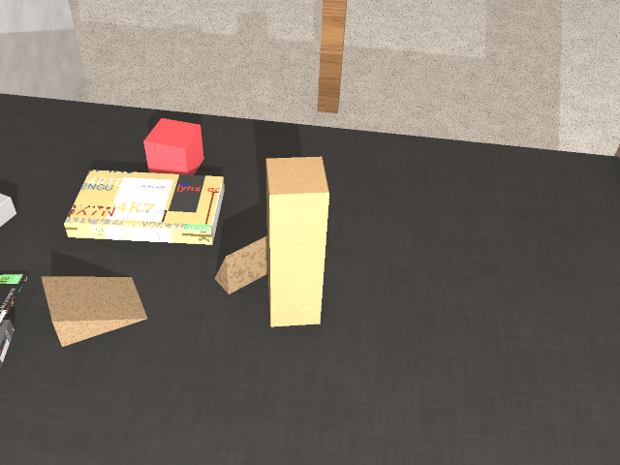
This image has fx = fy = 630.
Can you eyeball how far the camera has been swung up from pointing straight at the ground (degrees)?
about 47°
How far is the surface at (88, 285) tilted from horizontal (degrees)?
about 25°
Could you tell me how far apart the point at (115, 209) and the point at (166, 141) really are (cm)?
about 9 cm
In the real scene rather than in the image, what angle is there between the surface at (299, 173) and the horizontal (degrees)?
about 0°
